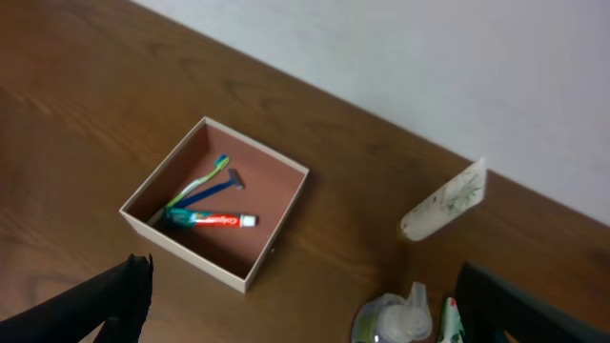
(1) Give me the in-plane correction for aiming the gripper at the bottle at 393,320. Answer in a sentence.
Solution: The offset is 103mm to the right and 231mm down.
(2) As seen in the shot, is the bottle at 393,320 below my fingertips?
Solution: Yes.
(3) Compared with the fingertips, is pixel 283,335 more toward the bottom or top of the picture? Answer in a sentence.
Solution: Pixel 283,335 is nearer the bottom of the picture than the fingertips.
